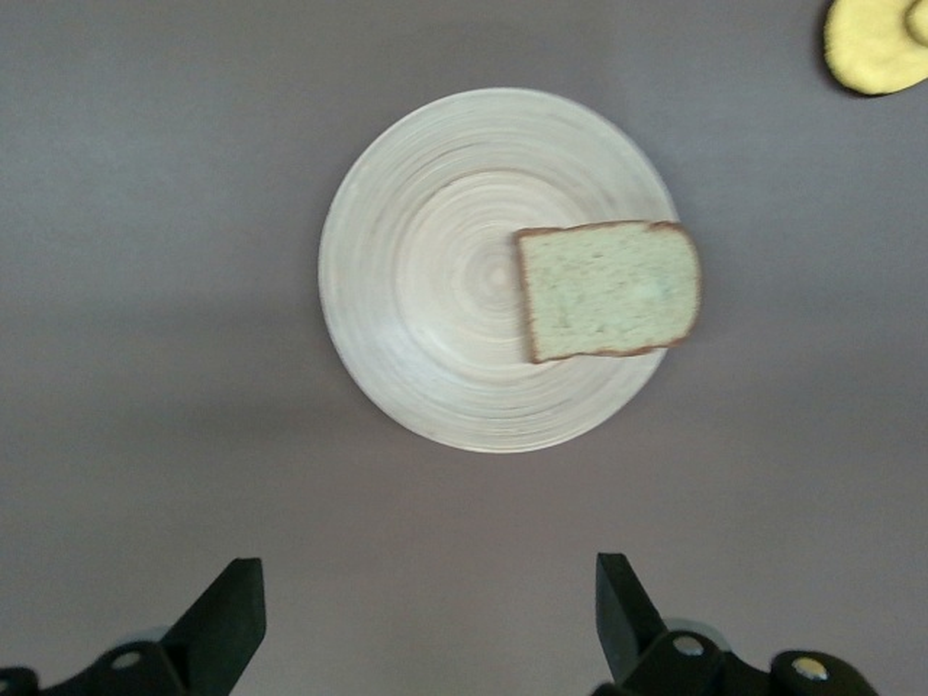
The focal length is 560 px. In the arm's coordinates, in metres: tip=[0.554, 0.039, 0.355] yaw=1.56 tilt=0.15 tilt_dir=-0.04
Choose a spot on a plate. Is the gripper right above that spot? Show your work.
Plate: pixel (421, 293)
Going straight down, the gripper lands at: (458, 329)
Gap right in the picture: about -0.032 m
Gap up in the picture: about 0.033 m
Picture right, in the arm's axes = (cos(yaw), sin(yaw)) = (cos(1.56), sin(1.56)) = (0.011, 1.000)
Picture up, in the arm's axes = (-sin(yaw), cos(yaw)) = (-1.000, 0.011)
Move = gap right * picture right + gap up * picture up = -0.032 * (0.011, 1.000) + 0.033 * (-1.000, 0.011) = (-0.033, -0.032) m
Target = tip + move = (0.554, 0.039) + (-0.033, -0.032) = (0.521, 0.007) m
Distance to move = sqrt((-0.033)^2 + (-0.032)^2) = 0.046 m
Lined up (within 0.02 m)? 0.046 >= 0.02, so no
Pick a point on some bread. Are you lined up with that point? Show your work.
Bread: pixel (614, 289)
Going straight down, the gripper lands at: (458, 329)
Gap right in the picture: about 0.130 m
Gap up in the picture: about 0.038 m
Picture right, in the arm's axes = (cos(yaw), sin(yaw)) = (cos(1.56), sin(1.56)) = (0.011, 1.000)
Picture up, in the arm's axes = (-sin(yaw), cos(yaw)) = (-1.000, 0.011)
Move = gap right * picture right + gap up * picture up = 0.130 * (0.011, 1.000) + 0.038 * (-1.000, 0.011) = (-0.037, 0.130) m
Target = tip + move = (0.554, 0.039) + (-0.037, 0.130) = (0.517, 0.169) m
Distance to move = sqrt((-0.037)^2 + 0.130^2) = 0.135 m
Lined up (within 0.02 m)? 0.135 >= 0.02, so no
